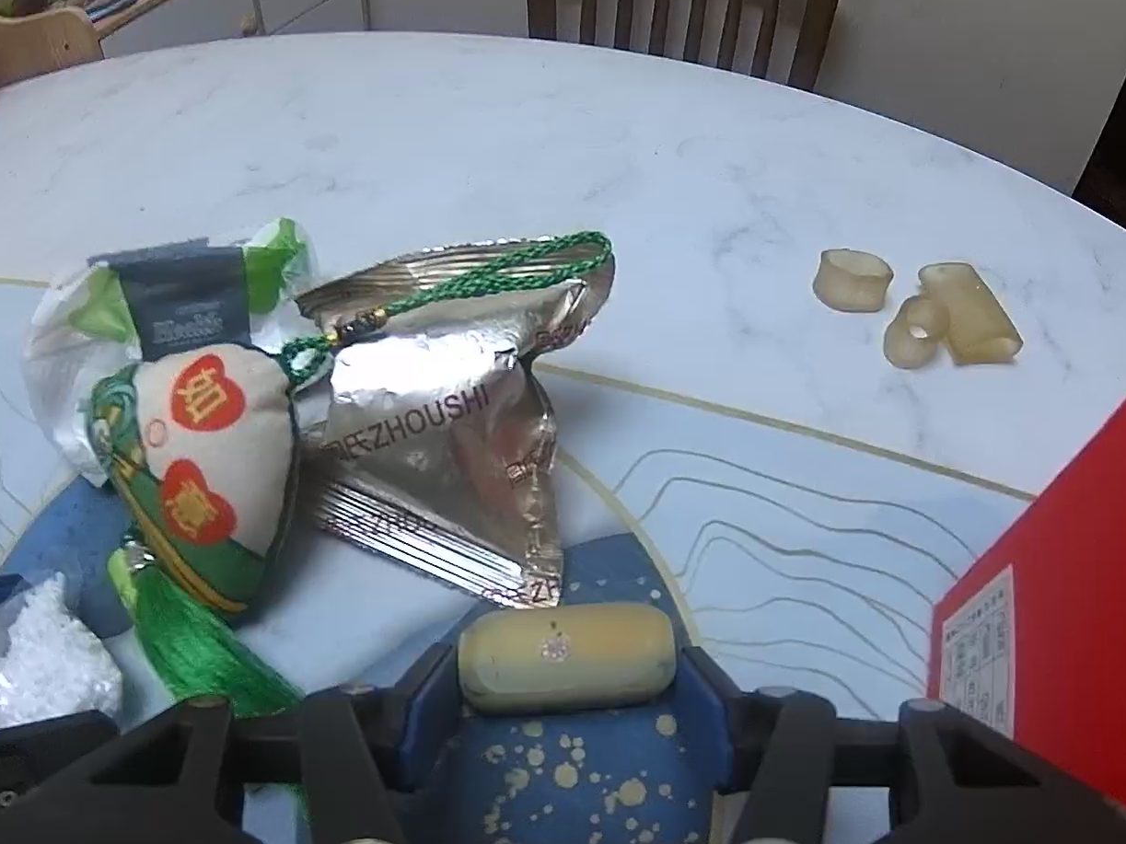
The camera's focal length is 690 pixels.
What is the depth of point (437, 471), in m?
0.175
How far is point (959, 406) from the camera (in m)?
0.228
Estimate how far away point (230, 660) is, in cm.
14.9
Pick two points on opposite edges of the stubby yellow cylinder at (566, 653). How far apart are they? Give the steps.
Physical size ≈ 2.3 cm
Endpoints: (563, 606), (571, 709)
Size in the image = √((571 − 563)² + (709 − 606)²) = 103 px
